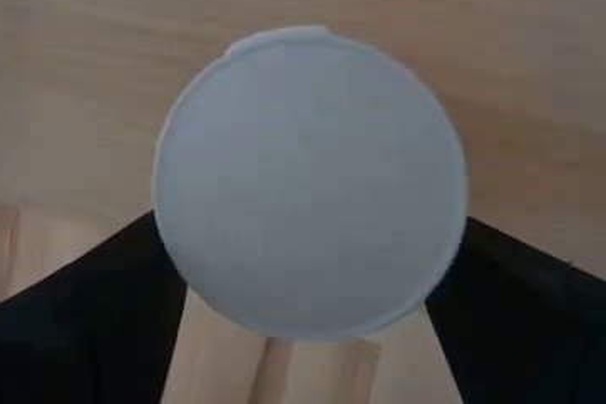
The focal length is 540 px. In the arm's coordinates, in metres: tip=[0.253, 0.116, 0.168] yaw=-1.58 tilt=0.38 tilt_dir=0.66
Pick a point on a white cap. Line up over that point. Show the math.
White cap: at (307, 183)
Going straight down, the gripper lands at: (311, 228)
Error right in the picture: about 0.004 m
Error up in the picture: about 0.014 m
Picture right, in the arm's axes = (cos(yaw), sin(yaw)) = (cos(-1.58), sin(-1.58)) = (-0.009, -1.000)
Picture up, in the arm's axes = (-sin(yaw), cos(yaw)) = (1.000, -0.009)
Move = error right * picture right + error up * picture up = 0.004 * (-0.009, -1.000) + 0.014 * (1.000, -0.009) = (0.014, -0.004) m
Target = tip + move = (0.253, 0.116) + (0.014, -0.004) = (0.267, 0.112) m
Distance to move = sqrt(0.014^2 + (-0.004)^2) = 0.015 m
Lined up to begin with (within 0.02 m)? 0.015 < 0.02, so yes
